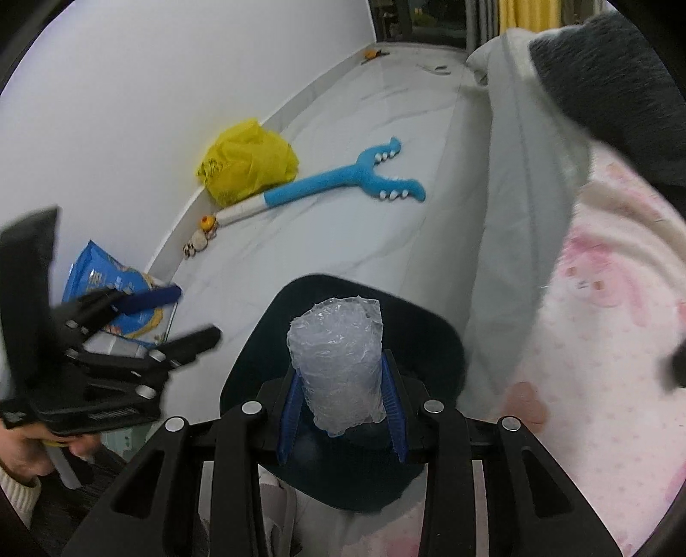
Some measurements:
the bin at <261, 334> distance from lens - 29.2cm
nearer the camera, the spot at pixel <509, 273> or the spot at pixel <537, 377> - the spot at pixel <537, 377>
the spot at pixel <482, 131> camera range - 74.9cm
